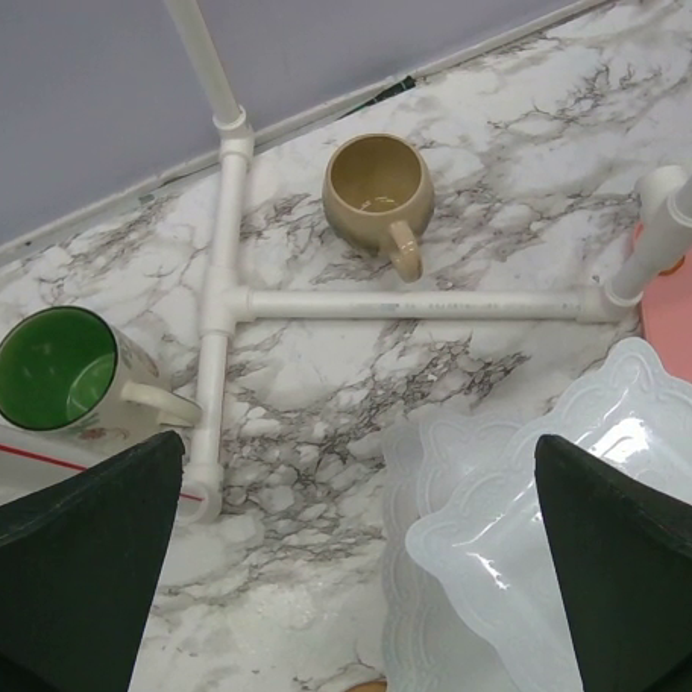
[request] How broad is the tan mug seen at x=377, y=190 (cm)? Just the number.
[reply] 9.6
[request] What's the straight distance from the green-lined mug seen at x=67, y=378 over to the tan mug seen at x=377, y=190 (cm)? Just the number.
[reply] 32.4
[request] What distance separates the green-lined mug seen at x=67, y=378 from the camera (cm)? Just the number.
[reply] 51.0
